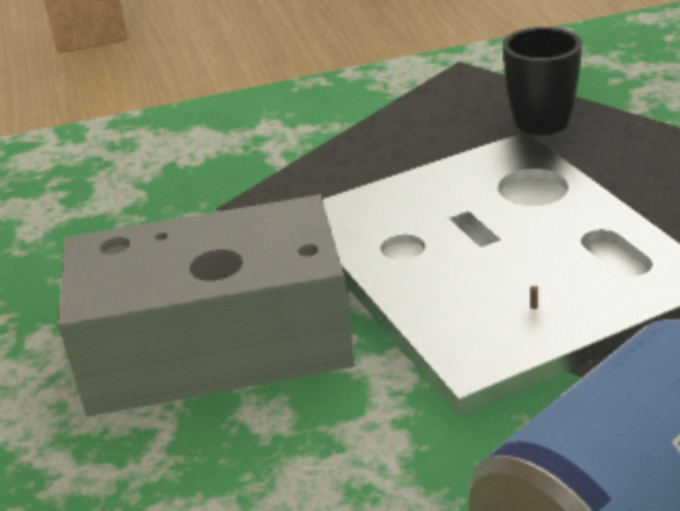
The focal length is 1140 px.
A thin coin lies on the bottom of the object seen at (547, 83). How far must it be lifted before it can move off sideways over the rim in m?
0.047 metres
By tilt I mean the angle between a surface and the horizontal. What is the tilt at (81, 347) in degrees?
90 deg
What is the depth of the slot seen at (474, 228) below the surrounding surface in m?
0.008 metres
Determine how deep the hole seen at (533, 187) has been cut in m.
0.007 metres
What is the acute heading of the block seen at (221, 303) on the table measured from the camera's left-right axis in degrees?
9 deg
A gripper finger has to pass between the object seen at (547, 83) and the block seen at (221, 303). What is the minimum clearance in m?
0.182 metres
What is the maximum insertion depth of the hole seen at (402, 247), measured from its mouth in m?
0.005 metres
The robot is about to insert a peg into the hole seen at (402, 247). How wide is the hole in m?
0.025 metres
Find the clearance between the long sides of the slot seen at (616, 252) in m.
0.023 metres
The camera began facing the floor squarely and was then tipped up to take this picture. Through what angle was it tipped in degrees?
55 deg
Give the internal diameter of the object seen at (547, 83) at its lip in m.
0.042 metres
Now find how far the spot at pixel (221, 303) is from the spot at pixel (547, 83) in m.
0.278 metres
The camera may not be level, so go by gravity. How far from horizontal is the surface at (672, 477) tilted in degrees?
48 deg
